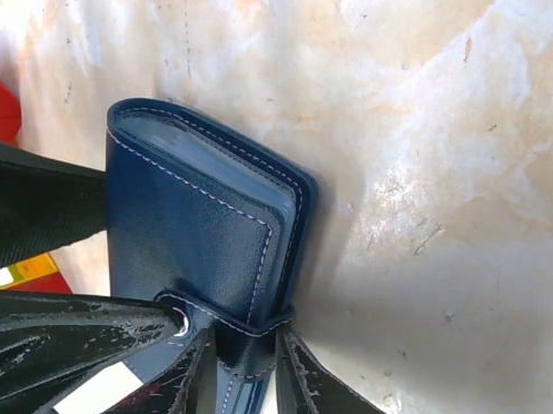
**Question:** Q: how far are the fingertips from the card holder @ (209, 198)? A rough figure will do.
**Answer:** My estimate: 4 cm.

